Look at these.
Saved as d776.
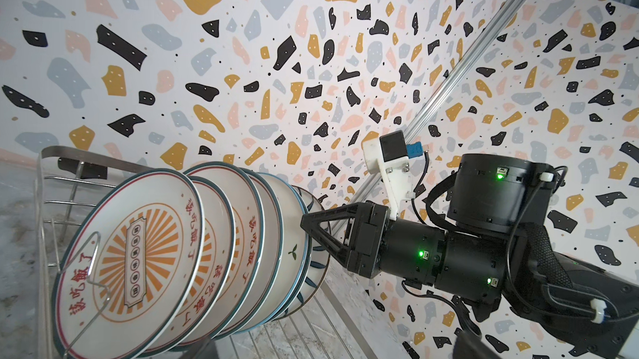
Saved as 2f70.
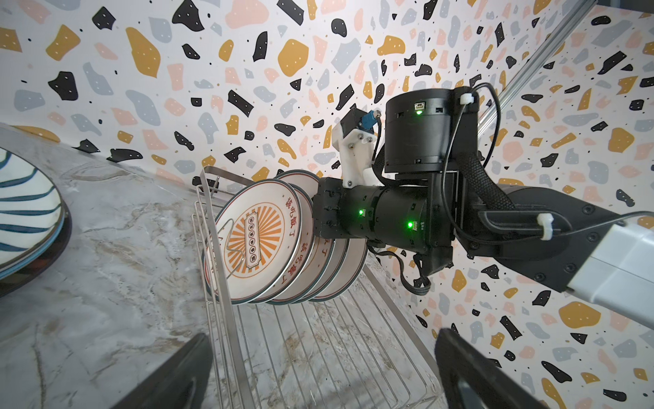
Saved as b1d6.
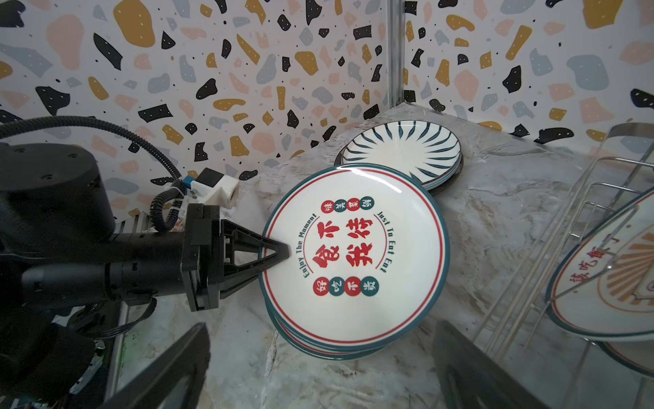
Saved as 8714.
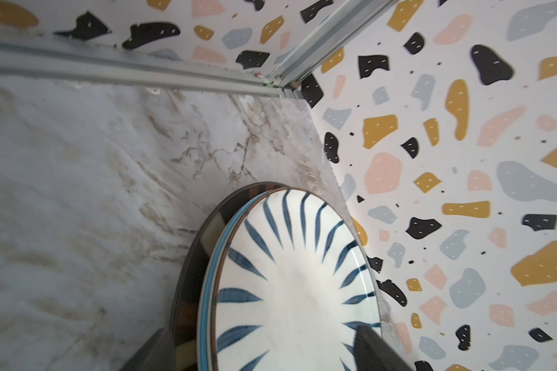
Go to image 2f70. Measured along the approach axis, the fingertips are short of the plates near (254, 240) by 22 cm.
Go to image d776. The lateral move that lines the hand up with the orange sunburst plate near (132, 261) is 20 cm to the left.
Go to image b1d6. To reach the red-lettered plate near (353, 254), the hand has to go right.
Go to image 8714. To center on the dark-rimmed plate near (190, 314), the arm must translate left.
